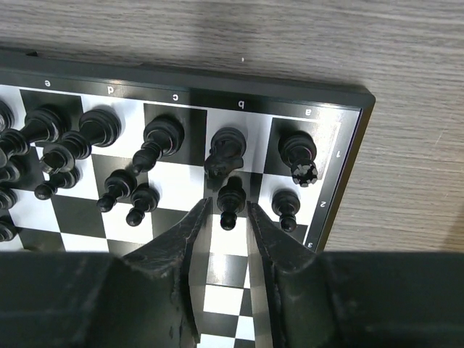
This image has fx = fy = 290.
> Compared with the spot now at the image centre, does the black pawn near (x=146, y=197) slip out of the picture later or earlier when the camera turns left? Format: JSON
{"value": "later"}
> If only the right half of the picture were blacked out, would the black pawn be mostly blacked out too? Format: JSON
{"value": "no"}
